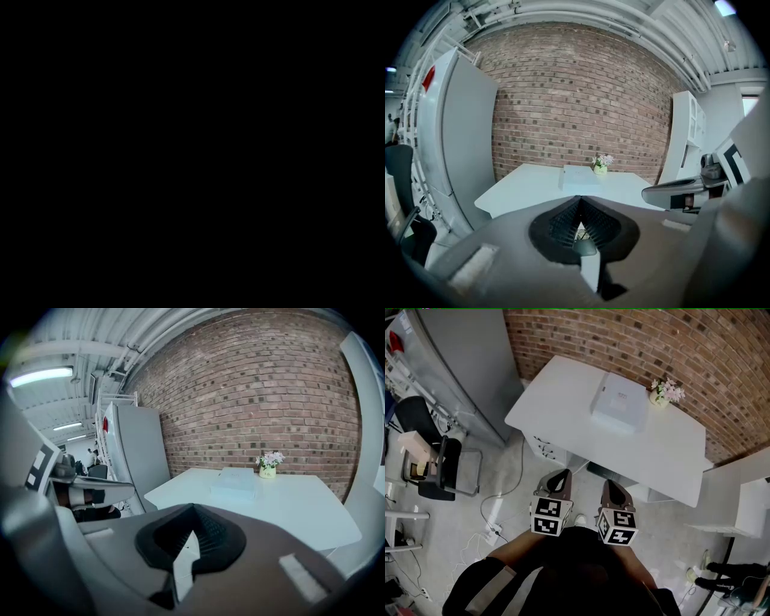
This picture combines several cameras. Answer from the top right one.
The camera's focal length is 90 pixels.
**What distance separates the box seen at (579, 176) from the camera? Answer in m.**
Maybe 0.606 m.

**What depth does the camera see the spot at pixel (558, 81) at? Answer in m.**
0.694 m.

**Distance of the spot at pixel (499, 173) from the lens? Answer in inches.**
Around 31.1 in.

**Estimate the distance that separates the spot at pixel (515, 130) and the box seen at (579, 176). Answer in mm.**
About 706 mm, straight-line.

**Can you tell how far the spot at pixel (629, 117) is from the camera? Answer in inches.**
About 33.4 in from the camera.

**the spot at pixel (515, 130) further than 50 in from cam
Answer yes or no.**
No

